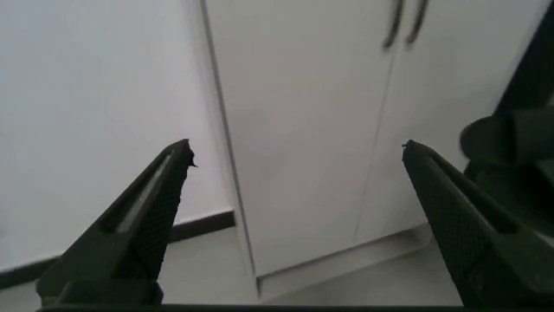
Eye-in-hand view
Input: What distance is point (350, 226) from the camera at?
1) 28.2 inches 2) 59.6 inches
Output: 1
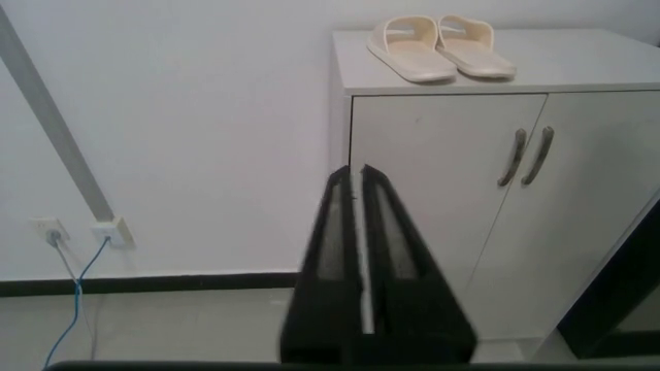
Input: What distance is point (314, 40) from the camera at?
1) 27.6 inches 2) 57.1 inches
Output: 1
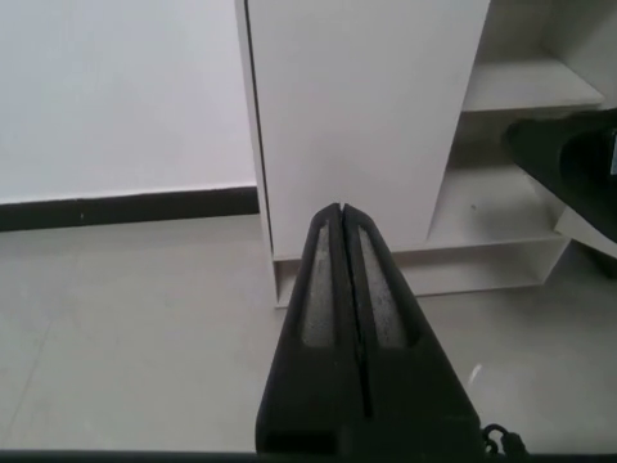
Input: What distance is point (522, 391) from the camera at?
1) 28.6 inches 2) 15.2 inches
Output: 1
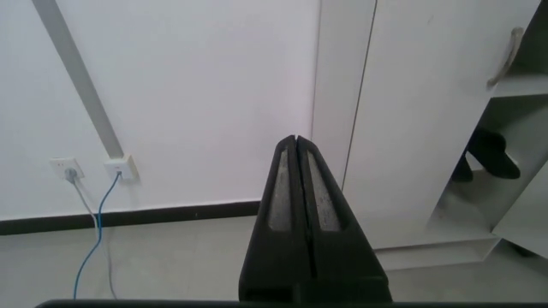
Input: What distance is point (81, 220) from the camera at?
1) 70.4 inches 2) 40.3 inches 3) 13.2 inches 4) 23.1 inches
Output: 2
